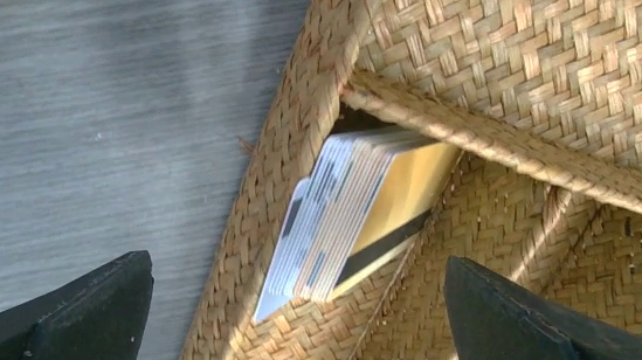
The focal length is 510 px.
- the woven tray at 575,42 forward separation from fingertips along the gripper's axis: 9.4 centimetres
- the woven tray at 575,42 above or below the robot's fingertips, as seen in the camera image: above
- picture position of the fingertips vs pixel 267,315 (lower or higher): higher
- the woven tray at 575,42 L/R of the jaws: right
